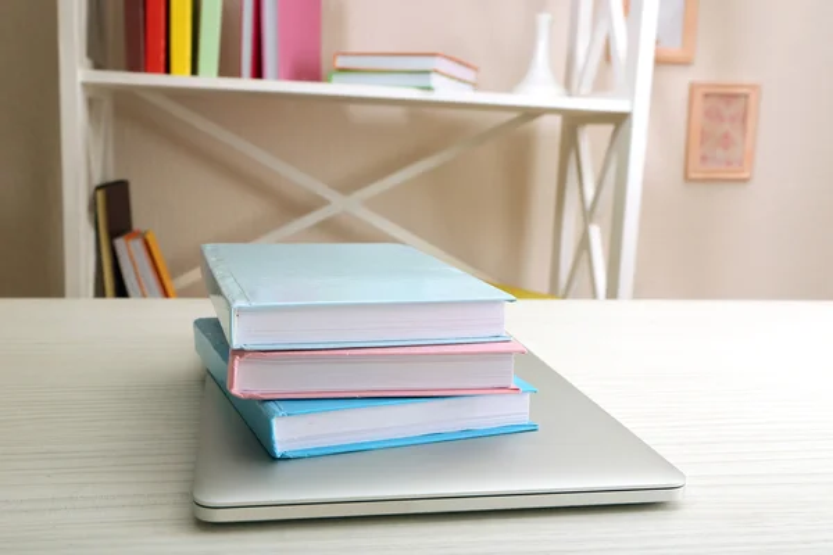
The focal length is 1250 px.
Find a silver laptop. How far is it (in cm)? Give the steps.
Position in the image: (435, 471)
Edges: (197, 479), (668, 462)
Apparent span = sqrt((668 - 197)^2 + (479 - 462)^2) = 471 px
Actual span: about 24.2 cm
Distance = focal length * actual span / apparent span = 1250 * 24.2 / 471 = 64.2 cm
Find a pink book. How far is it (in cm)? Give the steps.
Position in the image: (376, 371)
Edges: (229, 376), (512, 368)
Apparent span = sqrt((512 - 229)^2 + (376 - 368)^2) = 283 px
Actual span: about 15.3 cm
Distance = focal length * actual span / apparent span = 1250 * 15.3 / 283 = 67.6 cm
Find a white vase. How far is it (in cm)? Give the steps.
Position in the image: (540, 64)
Edges: (537, 95), (543, 13)
Apparent span = sqrt((543 - 537)^2 + (95 - 13)^2) = 82 px
Actual span: about 12.7 cm
Distance = focal length * actual span / apparent span = 1250 * 12.7 / 82 = 193.6 cm
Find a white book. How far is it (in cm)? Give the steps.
Position in the image: (401, 79)
Edges: (331, 75), (474, 86)
Apparent span = sqrt((474 - 331)^2 + (86 - 75)^2) = 143 px
Actual span: about 20.1 cm
Distance = focal length * actual span / apparent span = 1250 * 20.1 / 143 = 175.7 cm
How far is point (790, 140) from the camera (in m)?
2.320
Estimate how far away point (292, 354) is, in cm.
65.4
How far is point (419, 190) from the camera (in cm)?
219.5
